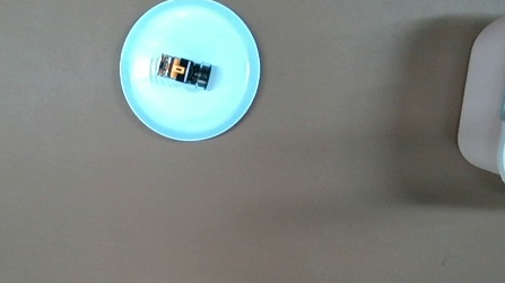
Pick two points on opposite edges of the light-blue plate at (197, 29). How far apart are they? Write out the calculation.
Actual size: about 18.5 cm
Edge pixels: (120, 68), (259, 68)
Size in pixels = 259 - 120 = 139 px
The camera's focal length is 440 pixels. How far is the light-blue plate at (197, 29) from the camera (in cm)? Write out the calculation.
Depth = focal length * actual size / size in pixels = 440 * 18.5 / 139 = 58.6 cm
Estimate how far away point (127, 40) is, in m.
0.57
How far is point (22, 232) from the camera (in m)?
0.65
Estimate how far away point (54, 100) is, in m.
0.61
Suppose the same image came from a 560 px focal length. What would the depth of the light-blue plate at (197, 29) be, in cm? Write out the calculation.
Depth = focal length * actual size / size in pixels = 560 * 18.5 / 139 = 74.5 cm
